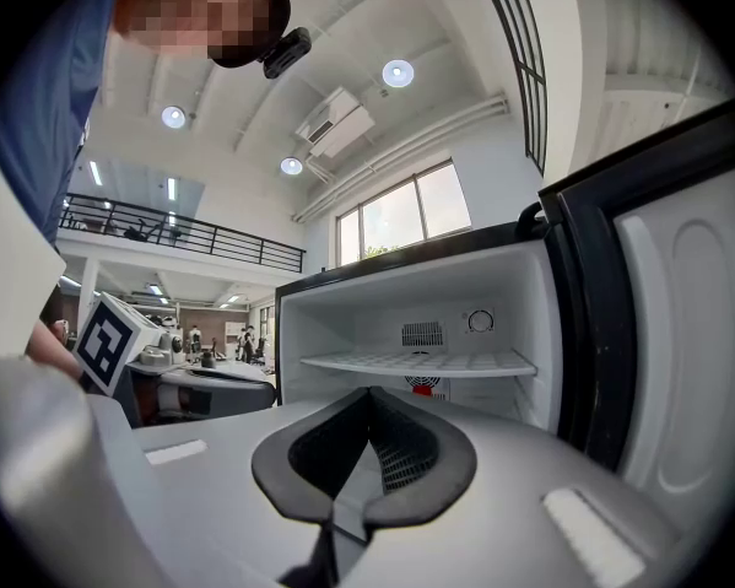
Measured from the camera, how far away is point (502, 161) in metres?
2.349

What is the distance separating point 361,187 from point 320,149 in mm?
1352

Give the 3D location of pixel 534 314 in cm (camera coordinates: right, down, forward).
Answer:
(15.8, 1.9, 14.0)

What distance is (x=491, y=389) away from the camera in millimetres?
284

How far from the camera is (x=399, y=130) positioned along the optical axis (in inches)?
132.87

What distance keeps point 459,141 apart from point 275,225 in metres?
4.956

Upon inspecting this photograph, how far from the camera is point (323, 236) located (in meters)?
5.020

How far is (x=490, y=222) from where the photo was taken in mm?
2536

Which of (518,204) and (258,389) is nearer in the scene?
(258,389)

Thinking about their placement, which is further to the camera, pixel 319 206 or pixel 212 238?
pixel 319 206

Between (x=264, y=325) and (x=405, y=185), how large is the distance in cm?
562.8

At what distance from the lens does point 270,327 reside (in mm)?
5295

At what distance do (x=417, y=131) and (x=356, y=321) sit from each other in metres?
4.454

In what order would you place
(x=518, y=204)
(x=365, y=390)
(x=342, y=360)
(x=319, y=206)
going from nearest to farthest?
(x=365, y=390) < (x=342, y=360) < (x=518, y=204) < (x=319, y=206)

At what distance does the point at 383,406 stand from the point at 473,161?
411.5 cm

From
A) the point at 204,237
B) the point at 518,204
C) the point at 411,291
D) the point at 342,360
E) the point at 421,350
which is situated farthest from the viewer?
the point at 204,237

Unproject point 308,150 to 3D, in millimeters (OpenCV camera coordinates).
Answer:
(-1531, -3740, 4029)

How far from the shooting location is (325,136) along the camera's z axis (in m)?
3.304

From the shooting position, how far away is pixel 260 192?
4418 millimetres

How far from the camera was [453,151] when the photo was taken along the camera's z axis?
2.984 meters

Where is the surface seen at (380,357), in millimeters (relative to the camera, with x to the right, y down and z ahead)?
(26, 123, 346)

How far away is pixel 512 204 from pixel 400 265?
332.3cm

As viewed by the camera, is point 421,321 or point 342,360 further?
point 421,321
